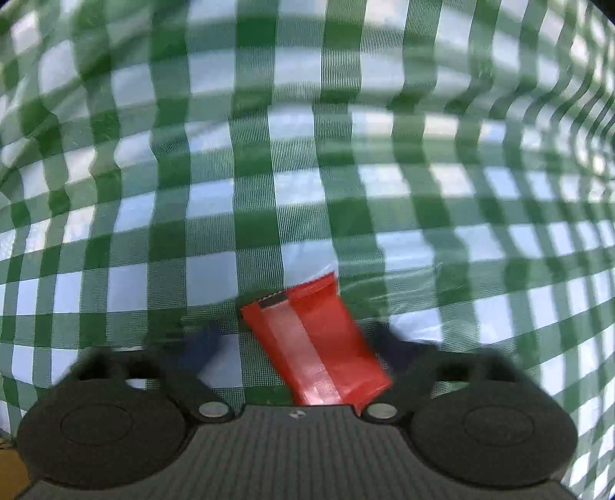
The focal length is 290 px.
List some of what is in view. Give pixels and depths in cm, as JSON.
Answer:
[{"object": "green-and-white checked cloth", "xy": [308, 212], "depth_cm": 17.9}, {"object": "red snack packet", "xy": [315, 346], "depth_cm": 13.7}]

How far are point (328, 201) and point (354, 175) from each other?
2.9cm

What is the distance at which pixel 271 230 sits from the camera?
6.87 inches

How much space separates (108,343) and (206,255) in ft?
0.286

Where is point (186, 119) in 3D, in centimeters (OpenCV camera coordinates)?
(-7.9, -9.6, 17.2)

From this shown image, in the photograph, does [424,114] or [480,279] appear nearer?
[480,279]

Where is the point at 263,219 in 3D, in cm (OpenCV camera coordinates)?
(-2.2, -2.3, 17.7)

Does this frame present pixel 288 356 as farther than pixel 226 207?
No

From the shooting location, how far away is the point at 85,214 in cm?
18.0

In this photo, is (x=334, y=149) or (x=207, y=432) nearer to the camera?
(x=207, y=432)

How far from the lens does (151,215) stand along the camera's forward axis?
17.9 centimetres

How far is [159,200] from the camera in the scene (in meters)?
0.183

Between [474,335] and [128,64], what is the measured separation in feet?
0.925

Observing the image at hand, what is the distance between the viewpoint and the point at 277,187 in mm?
186

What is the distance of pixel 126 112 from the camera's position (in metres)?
0.157

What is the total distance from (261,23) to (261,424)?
0.661ft

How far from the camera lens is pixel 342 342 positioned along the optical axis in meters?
0.140

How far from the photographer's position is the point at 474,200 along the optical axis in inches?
7.26
